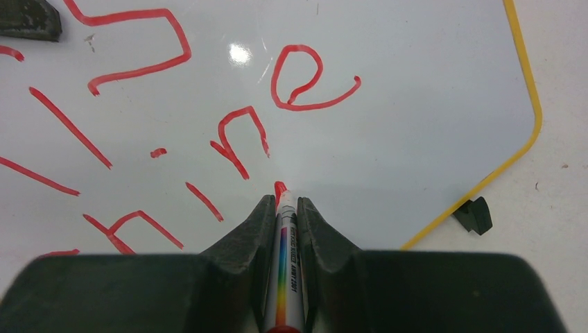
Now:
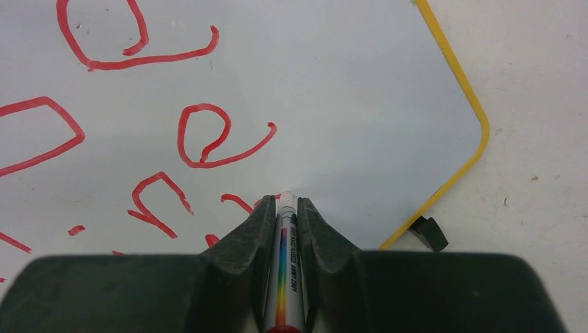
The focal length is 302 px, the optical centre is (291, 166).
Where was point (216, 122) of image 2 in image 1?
[310, 66]
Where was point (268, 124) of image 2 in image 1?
[354, 77]
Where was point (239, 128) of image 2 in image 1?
[328, 76]
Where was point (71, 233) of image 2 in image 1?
[153, 155]
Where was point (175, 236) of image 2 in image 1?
[247, 177]
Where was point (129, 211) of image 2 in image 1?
[211, 142]
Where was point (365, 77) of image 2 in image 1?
[442, 48]
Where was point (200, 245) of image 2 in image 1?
[268, 190]
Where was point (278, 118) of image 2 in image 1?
[363, 73]
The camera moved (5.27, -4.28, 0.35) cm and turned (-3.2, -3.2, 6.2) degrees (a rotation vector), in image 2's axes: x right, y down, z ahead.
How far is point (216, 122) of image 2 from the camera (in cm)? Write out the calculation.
Match in image 1: (310, 66)
Lens distortion: small
Without the rotation = (310, 66) rotated by (3.2, 3.2, -6.2) degrees = (315, 44)
Shift in x = 315 - 216 = 99 px
Pixels from centre = 315 - 291 = 24 px
Depth = (focal length * move right - pixels from centre * move ahead) / shift = (302 * 5.27 - 24 * 0.35) / 99 = (1591.54 - 8.4) / 99 = 1583.14 / 99 = 16.0 cm
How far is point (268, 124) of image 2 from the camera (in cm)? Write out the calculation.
Match in image 1: (354, 77)
Lens distortion: small
Without the rotation = (354, 77) rotated by (3.2, 3.2, -6.2) degrees = (362, 50)
Shift in x = 362 - 268 = 94 px
Pixels from centre = 362 - 291 = 71 px
Depth = (focal length * move right - pixels from centre * move ahead) / shift = (302 * 5.27 - 71 * 0.35) / 94 = (1591.54 - 24.85) / 94 = 1566.69 / 94 = 16.7 cm
